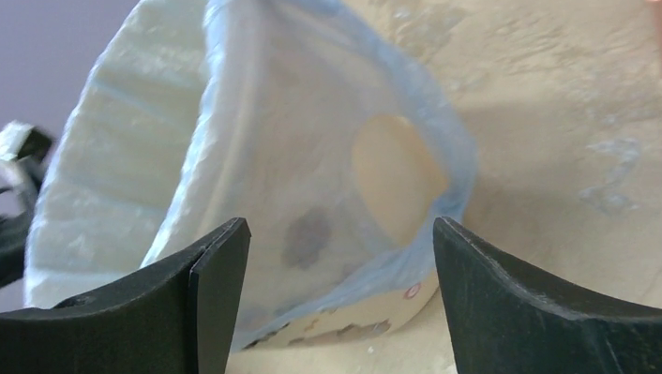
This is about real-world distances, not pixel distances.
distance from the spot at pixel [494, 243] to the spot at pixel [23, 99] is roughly 0.754 m
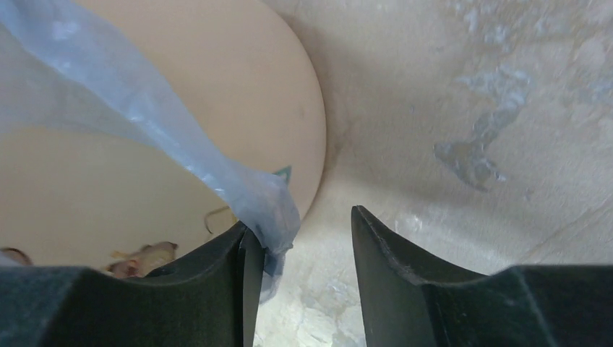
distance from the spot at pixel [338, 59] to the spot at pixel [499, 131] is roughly 0.105 m
